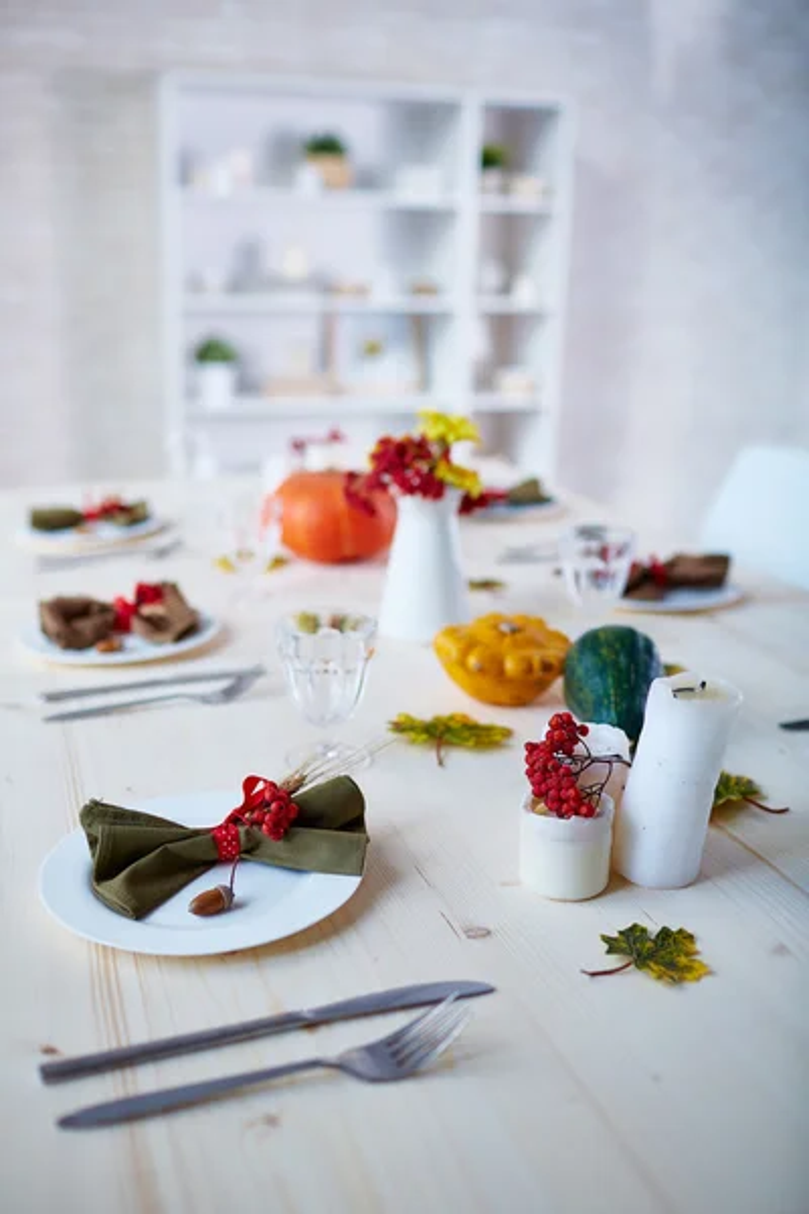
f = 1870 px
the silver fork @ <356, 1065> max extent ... 20.2cm
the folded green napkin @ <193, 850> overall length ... 15.6cm
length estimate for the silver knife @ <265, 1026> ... 23.0cm
